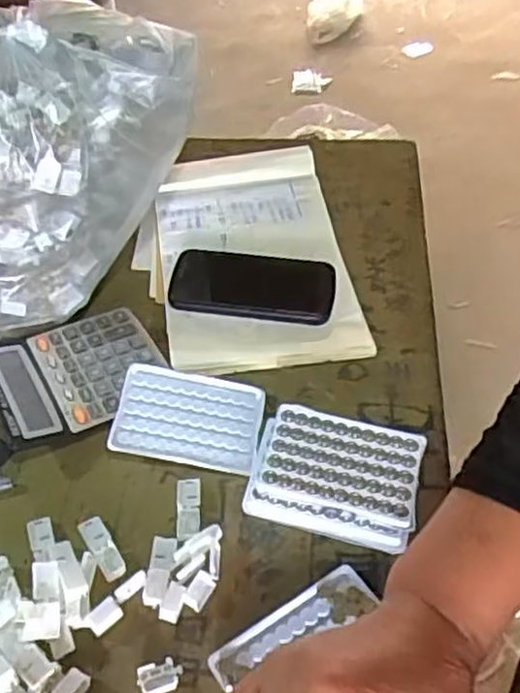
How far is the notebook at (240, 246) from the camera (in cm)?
78.2
